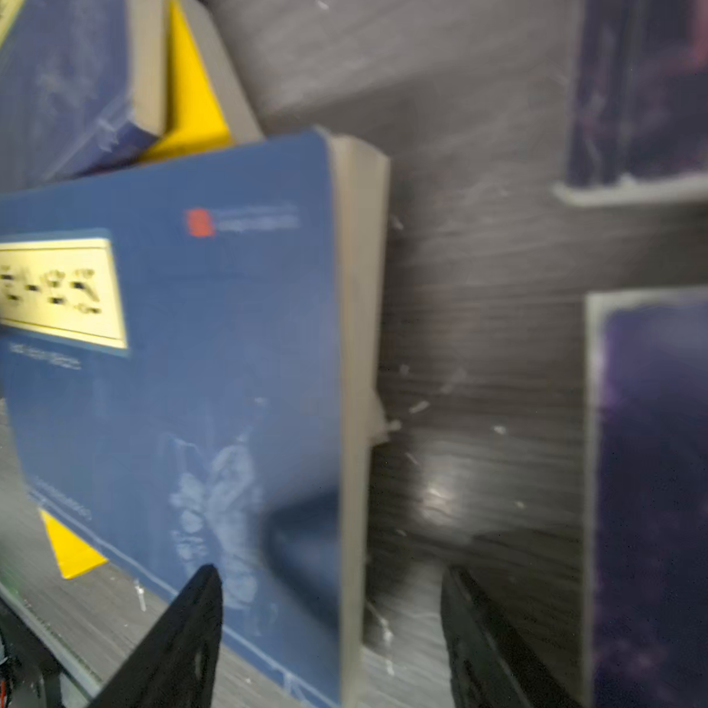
**Question:** Suppose the yellow book @ column 213, row 122 gets bumped rightward in the photo. Does that move it toward the centre?
**Answer:** Yes.

**Question:** Say the yellow book @ column 213, row 122 is blown leftward. Does it drift toward the edge or the middle of the image?
**Answer:** The edge.

**Question:** Ignoring the half of the frame that the navy book @ column 181, row 316 is in, which half remains to look at, right or left?
**Answer:** Right.

